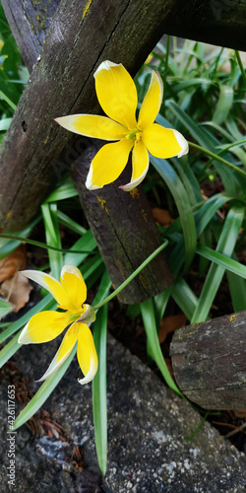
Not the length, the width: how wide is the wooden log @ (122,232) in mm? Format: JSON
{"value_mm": 37}
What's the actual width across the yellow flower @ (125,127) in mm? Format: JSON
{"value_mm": 60}
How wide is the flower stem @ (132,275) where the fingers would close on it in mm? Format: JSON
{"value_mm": 2}
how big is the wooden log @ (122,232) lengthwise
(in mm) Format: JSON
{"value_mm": 105}
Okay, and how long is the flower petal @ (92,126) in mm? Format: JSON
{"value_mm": 36}
